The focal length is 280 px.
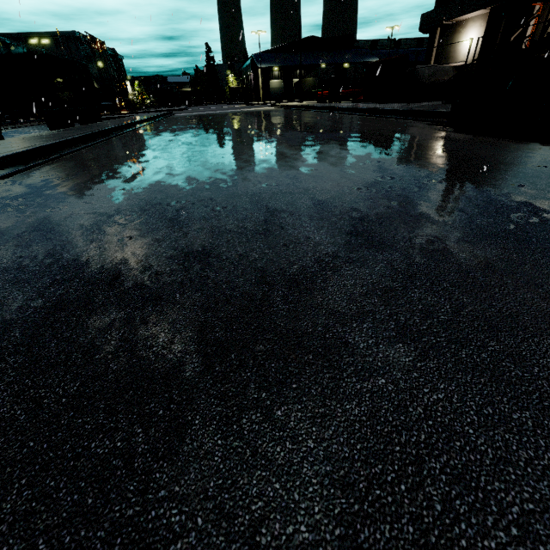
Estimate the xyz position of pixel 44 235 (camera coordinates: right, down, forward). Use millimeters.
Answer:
(-2150, -372, 2562)

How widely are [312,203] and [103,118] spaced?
3259cm

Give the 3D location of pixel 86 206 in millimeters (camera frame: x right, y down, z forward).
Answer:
(-2221, -805, 3238)

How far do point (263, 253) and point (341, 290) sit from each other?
0.68m

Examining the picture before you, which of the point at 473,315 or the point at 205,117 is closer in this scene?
the point at 473,315

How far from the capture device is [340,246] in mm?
2035

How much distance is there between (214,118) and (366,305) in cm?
2071

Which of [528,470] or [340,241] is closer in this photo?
[528,470]

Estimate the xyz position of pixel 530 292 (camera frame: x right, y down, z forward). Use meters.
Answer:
(1.36, 0.09, 1.47)

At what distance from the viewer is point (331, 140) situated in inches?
260

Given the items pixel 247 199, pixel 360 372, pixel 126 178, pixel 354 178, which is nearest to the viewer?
pixel 360 372

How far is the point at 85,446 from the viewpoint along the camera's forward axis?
3.05 feet

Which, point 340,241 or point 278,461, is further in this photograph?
point 340,241

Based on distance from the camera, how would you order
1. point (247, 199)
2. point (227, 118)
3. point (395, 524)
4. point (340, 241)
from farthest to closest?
point (227, 118), point (247, 199), point (340, 241), point (395, 524)

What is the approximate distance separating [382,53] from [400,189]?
262 ft

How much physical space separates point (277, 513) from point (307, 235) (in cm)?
177

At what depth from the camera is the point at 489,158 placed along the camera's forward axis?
4102mm

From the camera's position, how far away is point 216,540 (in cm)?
71

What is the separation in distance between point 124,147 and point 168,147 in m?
1.62

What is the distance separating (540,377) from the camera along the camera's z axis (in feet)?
3.43

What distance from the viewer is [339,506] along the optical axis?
2.48ft

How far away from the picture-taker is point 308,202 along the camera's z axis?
9.53 ft

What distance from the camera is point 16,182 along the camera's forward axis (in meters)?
4.62
